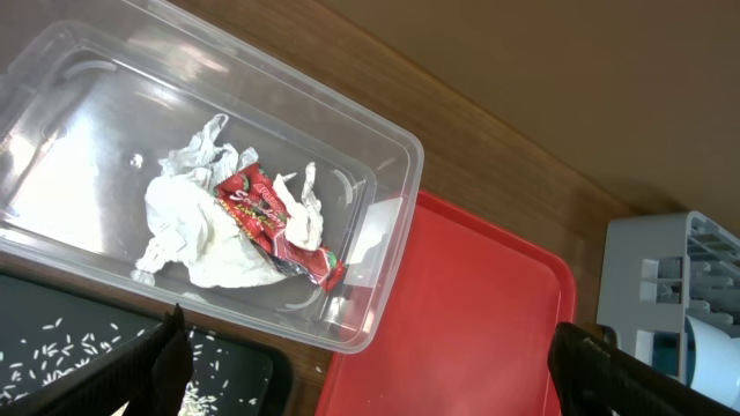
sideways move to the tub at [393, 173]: right by 2 cm
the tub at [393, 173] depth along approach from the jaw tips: 26 cm
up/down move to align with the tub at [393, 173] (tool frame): down by 5 cm
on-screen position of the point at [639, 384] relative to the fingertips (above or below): below
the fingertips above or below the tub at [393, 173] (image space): below
